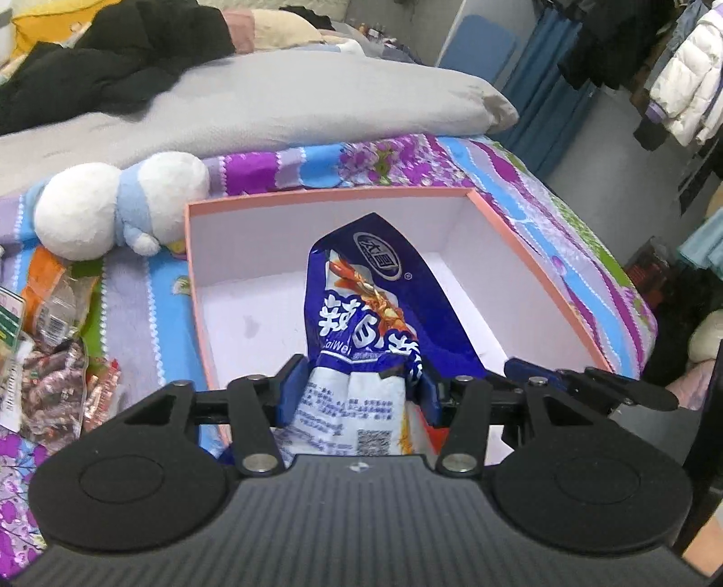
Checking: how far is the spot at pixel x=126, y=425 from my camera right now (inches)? The depth is 2.4in.
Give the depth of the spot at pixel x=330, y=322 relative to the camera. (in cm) Depth: 14.3cm.
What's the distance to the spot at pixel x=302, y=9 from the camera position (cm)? Close to 109.4cm.
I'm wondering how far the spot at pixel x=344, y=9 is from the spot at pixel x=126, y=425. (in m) They're about 2.043m apart.
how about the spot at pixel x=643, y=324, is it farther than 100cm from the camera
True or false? false
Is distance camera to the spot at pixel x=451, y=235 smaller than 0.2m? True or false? false
